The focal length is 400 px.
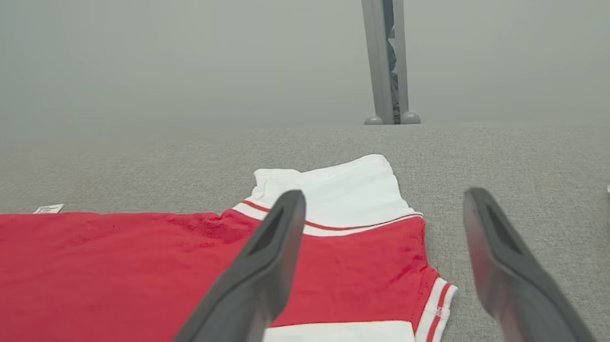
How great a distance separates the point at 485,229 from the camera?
0.083 m

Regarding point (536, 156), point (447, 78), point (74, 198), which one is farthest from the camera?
point (447, 78)

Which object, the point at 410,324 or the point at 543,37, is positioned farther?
the point at 543,37

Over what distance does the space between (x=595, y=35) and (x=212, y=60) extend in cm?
69.2

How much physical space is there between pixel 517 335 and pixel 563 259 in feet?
0.728

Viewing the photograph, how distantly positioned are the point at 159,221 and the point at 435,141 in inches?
10.84

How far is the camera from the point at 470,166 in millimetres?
350

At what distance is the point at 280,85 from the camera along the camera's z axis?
792 mm

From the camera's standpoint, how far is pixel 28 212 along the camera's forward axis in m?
0.429

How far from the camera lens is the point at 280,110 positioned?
823 mm

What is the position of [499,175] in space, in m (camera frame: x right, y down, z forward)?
(0.173, 0.004, 0.330)

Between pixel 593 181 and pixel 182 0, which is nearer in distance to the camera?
pixel 593 181

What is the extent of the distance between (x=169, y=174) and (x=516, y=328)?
417mm

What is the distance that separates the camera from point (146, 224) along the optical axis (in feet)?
1.184

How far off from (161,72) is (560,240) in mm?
791

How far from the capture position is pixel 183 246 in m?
0.328

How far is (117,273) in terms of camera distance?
31.8 cm

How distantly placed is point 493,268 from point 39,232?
15.97 inches

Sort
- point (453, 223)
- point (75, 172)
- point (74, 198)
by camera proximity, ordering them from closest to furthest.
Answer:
1. point (453, 223)
2. point (74, 198)
3. point (75, 172)

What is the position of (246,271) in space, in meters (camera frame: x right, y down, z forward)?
(-0.011, 0.020, 0.081)

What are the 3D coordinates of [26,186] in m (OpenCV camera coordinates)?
(-0.300, 0.017, 0.487)

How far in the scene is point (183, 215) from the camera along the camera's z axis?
35.5 centimetres

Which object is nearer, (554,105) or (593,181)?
(593,181)
